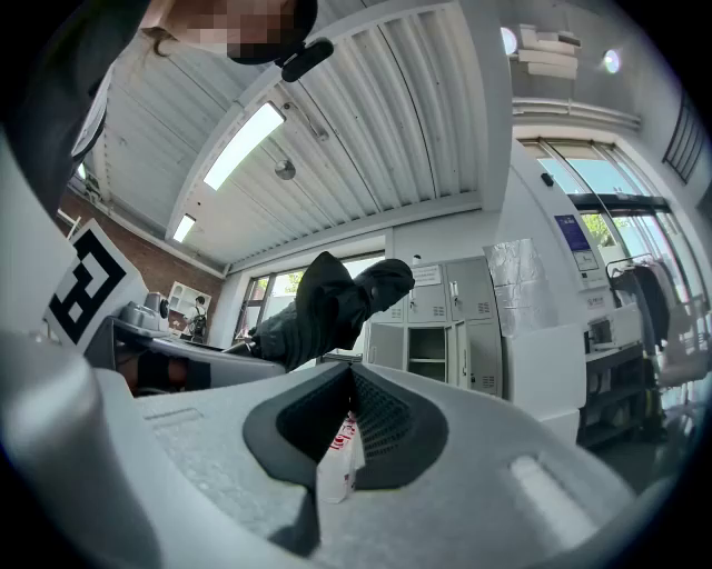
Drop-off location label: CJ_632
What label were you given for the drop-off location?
CJ_632
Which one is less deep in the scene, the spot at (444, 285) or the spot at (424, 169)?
The spot at (444, 285)
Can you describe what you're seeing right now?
My gripper is in the foreground of a bright room with a corrugated ceiling, with a bunched dark fabric item beyond it, grey lockers, windows, hanging clothes and a person leaning in at the upper left.
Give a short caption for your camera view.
Gripper's fisheye view of a locker room
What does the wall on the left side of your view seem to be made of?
It seems to be made of brown brick.
